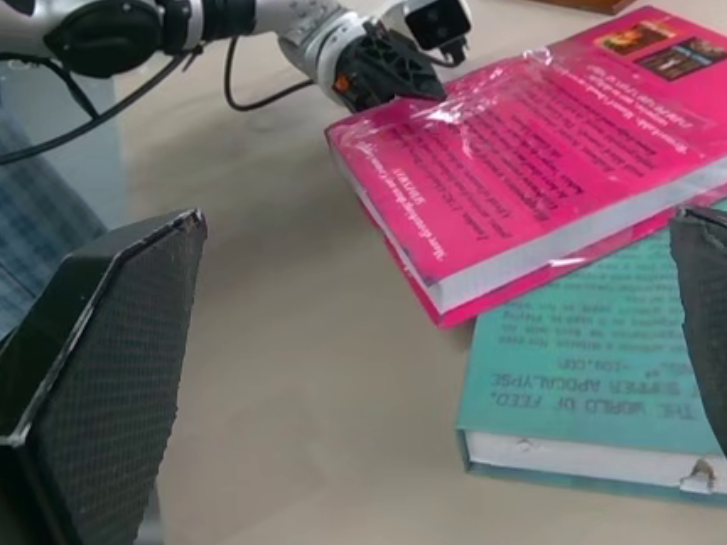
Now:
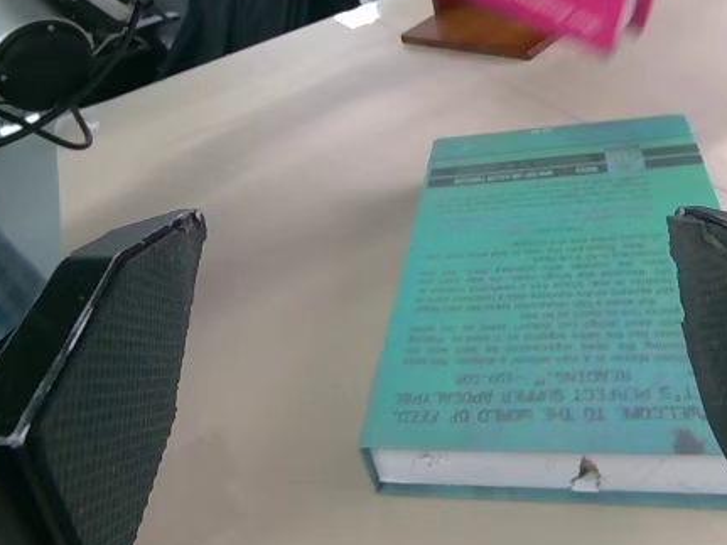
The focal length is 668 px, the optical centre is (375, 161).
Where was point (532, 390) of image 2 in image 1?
[643, 382]
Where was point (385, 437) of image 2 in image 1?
[483, 420]
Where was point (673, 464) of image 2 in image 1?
out of view
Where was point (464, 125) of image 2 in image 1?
hidden
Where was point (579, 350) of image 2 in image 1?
hidden
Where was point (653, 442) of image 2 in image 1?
out of view
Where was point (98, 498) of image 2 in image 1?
on the gripper
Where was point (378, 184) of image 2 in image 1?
hidden
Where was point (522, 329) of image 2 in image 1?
[628, 314]
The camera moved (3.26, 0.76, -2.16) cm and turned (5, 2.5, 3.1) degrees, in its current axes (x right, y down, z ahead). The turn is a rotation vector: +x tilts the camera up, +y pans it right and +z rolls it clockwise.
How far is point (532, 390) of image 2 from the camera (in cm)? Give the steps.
Same point in image 1: (643, 382)
Lens distortion: small
With the camera's turn undone = (643, 382) rotated by (-5, -2.5, -3.1) degrees = (631, 430)
Parallax in x = 631 - 532 = 99 px
Pixels from centre = 631 - 375 = 256 px
Depth = (focal length * move right - pixels from centre * move ahead) / parallax = (668 * 3.26 - 256 * (-2.16)) / 99 = (2177.68 - (-552.96)) / 99 = 2730.64 / 99 = 27.6 cm
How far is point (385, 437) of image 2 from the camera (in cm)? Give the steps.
Same point in image 1: (483, 420)
Lens distortion: small
With the camera's turn undone = (483, 420) rotated by (-5, -2.5, -3.1) degrees = (473, 482)
Parallax in x = 473 - 385 = 88 px
Pixels from centre = 473 - 375 = 98 px
Depth = (focal length * move right - pixels from centre * move ahead) / parallax = (668 * 3.26 - 98 * (-2.16)) / 88 = (2177.68 - (-211.68)) / 88 = 2389.36 / 88 = 27.2 cm
